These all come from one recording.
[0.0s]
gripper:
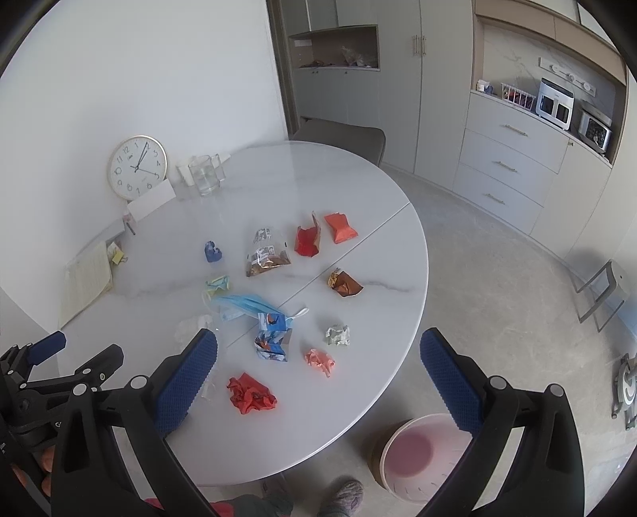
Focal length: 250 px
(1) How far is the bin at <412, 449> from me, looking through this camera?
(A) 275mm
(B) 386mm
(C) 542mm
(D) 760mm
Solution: C
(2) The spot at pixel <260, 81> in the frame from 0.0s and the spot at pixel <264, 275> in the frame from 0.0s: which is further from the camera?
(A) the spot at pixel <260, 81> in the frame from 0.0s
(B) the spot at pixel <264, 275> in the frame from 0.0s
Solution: A
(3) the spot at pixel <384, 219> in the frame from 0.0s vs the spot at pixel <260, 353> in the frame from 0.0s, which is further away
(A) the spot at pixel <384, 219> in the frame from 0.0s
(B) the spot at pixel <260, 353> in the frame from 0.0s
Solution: A
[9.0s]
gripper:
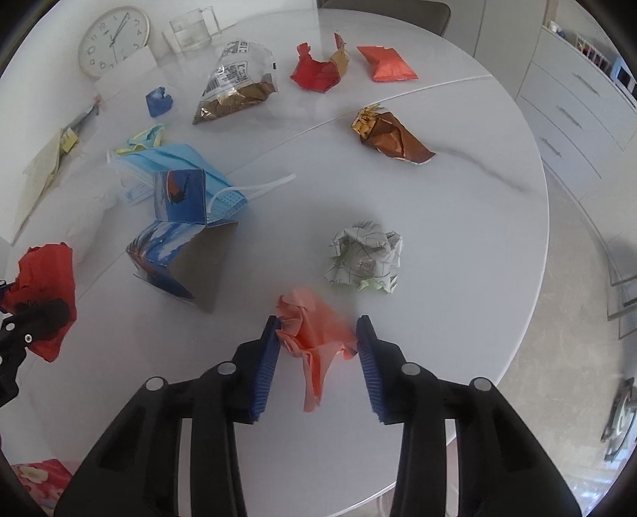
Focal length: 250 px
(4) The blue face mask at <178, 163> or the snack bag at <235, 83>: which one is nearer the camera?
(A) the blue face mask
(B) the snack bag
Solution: A
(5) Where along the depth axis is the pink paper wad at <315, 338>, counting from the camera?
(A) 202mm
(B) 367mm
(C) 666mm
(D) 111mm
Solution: D
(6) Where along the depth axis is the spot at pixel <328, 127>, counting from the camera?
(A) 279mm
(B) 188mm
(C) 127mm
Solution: B
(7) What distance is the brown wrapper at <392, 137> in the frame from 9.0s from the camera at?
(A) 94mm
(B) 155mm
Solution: B
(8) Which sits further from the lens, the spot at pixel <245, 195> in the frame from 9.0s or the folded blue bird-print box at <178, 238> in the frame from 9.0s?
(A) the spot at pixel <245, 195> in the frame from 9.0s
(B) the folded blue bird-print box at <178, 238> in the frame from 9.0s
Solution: A
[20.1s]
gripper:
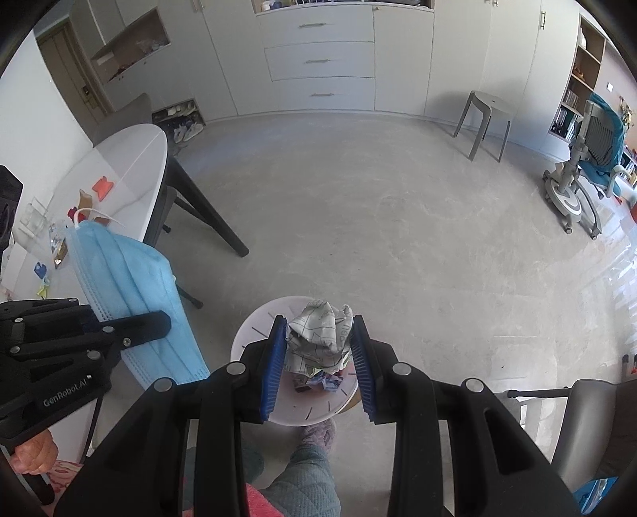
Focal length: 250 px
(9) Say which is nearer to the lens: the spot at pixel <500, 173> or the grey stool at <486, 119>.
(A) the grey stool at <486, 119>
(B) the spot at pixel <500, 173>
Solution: A
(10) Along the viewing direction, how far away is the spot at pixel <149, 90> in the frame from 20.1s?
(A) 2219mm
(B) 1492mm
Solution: B
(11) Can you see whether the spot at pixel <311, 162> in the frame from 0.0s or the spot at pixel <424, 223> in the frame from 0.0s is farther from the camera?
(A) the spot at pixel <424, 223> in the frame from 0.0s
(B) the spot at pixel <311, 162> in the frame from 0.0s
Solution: A
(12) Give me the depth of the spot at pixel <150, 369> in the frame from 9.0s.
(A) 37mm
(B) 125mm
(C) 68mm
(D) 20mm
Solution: B
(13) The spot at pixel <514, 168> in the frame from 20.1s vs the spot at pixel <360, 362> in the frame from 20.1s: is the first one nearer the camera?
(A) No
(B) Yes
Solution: A
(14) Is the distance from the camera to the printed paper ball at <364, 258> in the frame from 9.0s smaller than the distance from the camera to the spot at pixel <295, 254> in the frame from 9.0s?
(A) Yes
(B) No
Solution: A
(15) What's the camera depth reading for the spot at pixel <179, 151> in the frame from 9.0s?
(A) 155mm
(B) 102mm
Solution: A
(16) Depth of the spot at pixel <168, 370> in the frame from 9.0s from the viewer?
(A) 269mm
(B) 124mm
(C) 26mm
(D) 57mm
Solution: B
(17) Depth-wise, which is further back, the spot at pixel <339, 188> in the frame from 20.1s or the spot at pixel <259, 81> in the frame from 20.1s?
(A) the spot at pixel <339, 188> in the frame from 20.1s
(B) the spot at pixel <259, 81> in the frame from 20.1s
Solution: B
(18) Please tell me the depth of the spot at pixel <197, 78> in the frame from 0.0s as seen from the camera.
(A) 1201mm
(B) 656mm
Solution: B
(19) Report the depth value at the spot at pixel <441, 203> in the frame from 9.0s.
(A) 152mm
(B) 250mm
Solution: A
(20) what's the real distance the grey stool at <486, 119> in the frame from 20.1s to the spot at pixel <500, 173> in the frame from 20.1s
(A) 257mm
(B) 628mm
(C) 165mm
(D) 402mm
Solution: D
